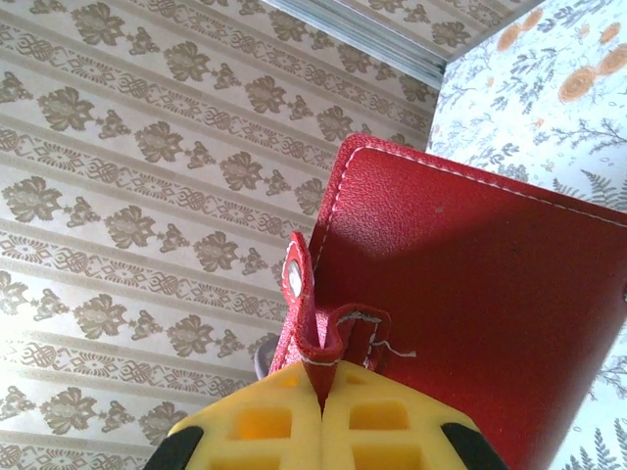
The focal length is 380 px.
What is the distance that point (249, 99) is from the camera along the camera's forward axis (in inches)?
25.80

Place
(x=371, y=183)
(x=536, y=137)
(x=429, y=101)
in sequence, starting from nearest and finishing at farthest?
(x=371, y=183)
(x=536, y=137)
(x=429, y=101)

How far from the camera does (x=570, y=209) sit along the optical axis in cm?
10.1

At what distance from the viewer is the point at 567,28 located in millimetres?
456

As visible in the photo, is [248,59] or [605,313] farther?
[248,59]

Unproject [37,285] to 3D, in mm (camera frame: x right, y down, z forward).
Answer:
(-403, 73, 546)

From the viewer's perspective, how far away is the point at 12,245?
537 mm

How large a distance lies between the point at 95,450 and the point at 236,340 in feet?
0.843

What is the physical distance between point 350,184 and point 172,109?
602 mm

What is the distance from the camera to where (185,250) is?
616mm

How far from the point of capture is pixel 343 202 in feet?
0.320

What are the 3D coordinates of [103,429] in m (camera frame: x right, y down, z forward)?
(-0.321, 0.294, 0.570)

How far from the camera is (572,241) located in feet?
0.337

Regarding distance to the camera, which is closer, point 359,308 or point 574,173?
point 359,308

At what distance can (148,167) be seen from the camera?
60.1cm

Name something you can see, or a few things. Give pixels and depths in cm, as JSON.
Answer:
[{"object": "red cover", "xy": [470, 284], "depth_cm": 10.4}]

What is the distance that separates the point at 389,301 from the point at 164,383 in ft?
1.975

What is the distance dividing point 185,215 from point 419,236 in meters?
0.570
